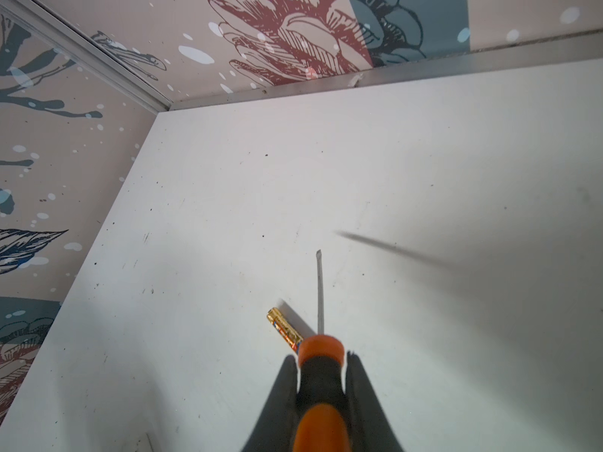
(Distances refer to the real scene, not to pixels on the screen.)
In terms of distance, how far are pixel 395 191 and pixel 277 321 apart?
0.122 metres

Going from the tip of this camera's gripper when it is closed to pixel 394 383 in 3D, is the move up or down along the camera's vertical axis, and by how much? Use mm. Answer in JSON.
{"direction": "down", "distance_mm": 31}

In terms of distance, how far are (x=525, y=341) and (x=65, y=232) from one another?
75.1cm

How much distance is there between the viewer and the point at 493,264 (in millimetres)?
122

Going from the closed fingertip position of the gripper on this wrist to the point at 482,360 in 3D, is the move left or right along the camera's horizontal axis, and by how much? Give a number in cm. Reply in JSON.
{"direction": "right", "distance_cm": 7.9}

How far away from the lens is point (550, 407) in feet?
0.315

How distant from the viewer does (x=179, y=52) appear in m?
0.405

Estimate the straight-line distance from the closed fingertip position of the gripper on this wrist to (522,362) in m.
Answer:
0.092

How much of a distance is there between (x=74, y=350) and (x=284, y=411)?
1.674 feet

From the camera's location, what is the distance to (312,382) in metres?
0.078

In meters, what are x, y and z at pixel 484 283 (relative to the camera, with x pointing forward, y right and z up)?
(0.122, 0.094, -0.027)

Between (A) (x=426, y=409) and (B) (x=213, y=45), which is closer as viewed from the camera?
(A) (x=426, y=409)

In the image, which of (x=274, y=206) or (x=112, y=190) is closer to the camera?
(x=274, y=206)

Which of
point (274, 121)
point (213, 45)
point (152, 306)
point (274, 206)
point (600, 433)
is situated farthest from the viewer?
point (213, 45)

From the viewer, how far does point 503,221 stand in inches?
4.92

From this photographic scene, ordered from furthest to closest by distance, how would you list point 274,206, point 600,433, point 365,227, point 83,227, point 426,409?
1. point 83,227
2. point 274,206
3. point 365,227
4. point 426,409
5. point 600,433

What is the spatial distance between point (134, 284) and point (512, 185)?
428mm

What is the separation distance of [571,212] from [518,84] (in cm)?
8.0

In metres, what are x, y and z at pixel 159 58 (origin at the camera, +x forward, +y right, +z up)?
(0.454, -0.242, 0.270)

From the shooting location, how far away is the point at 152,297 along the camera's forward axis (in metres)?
0.328

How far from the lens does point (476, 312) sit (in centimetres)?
12.1

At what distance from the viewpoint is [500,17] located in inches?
6.34

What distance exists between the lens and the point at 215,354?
0.228 metres

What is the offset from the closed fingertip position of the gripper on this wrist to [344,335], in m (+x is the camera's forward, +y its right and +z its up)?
(0.066, 0.021, -0.016)

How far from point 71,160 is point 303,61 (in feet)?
1.755

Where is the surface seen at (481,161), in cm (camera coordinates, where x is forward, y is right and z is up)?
(14.0, 10.7, 3.6)

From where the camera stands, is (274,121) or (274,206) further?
(274,121)
